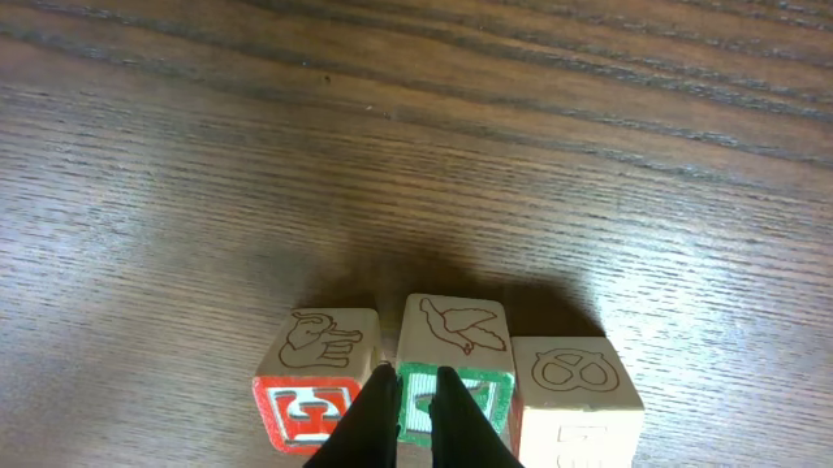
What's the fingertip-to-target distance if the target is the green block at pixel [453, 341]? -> Something like 20 millimeters.
